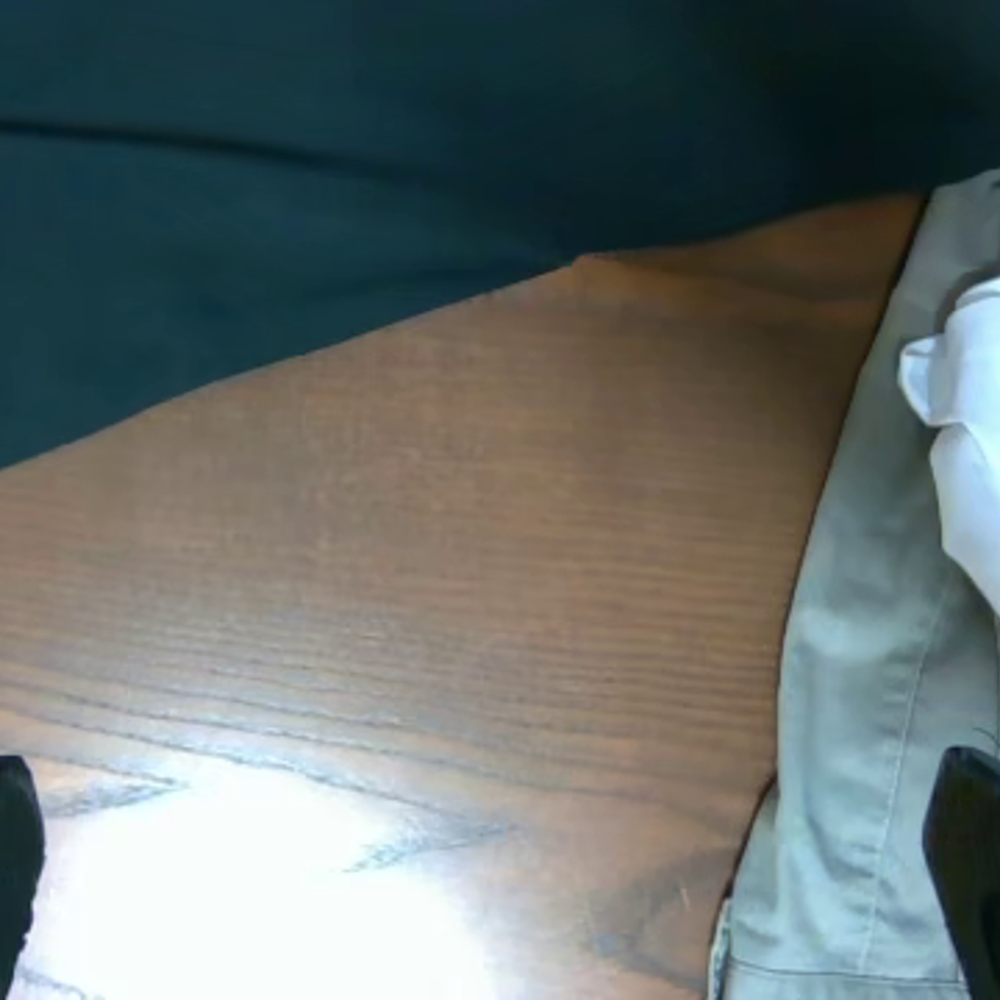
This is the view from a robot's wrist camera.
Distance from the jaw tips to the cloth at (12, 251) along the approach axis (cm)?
That'd be 26 centimeters.
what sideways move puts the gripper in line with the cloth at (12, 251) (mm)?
Should be 168 millimeters left.
